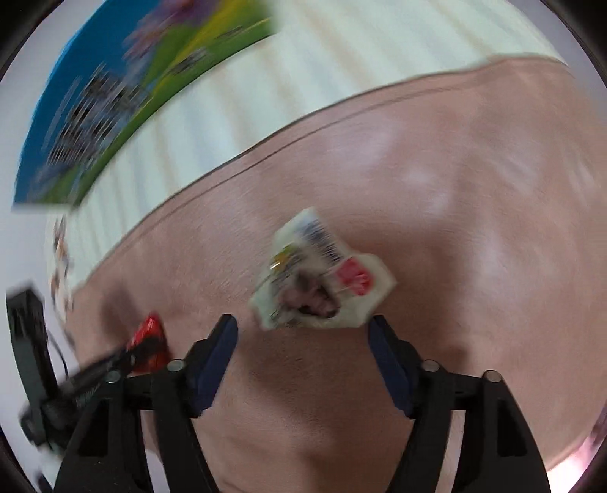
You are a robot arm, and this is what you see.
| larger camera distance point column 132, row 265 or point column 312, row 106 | Point column 132, row 265. |
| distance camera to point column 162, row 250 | 15.3 cm. |
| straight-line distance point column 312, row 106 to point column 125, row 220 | 17.9 cm. |
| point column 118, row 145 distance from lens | 16.1 cm. |
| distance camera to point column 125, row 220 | 16.3 cm. |
